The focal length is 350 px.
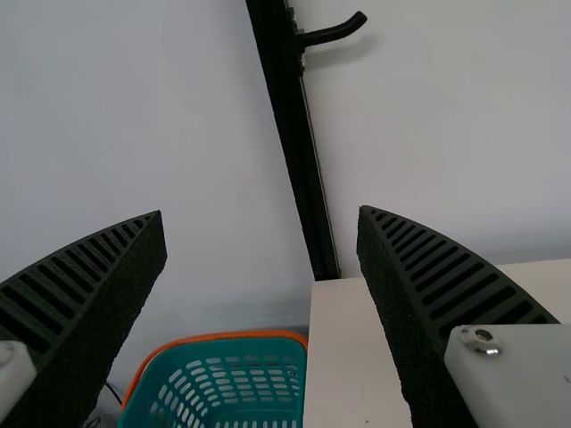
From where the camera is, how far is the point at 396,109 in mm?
477

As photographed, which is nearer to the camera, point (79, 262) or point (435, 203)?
point (79, 262)

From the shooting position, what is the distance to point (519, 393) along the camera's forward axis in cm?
5.8

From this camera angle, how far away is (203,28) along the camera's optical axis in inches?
17.11

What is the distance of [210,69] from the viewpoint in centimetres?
46.1

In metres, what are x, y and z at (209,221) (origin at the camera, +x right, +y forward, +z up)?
(-0.131, 0.600, -0.023)

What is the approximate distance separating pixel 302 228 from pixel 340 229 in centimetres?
6.5

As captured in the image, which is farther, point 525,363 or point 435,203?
point 435,203

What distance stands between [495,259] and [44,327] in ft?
2.174

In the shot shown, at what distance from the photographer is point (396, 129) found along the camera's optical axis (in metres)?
0.492

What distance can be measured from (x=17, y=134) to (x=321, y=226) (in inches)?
19.59

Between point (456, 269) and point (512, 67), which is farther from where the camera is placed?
point (512, 67)

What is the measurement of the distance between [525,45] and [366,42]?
19.1 centimetres

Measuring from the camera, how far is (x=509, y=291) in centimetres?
8.4

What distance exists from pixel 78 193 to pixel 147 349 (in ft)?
1.435

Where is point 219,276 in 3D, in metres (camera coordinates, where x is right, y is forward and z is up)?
(-0.127, 0.672, -0.132)

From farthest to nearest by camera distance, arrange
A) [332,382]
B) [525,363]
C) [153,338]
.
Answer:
1. [153,338]
2. [332,382]
3. [525,363]

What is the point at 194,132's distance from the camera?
0.513 metres

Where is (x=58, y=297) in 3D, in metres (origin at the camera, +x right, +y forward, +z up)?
(-0.055, 0.083, -0.022)

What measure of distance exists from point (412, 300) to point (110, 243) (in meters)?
0.088

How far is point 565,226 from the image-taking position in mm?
541

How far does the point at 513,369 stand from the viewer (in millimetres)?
62

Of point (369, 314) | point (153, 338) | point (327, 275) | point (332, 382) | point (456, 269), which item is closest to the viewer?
point (456, 269)
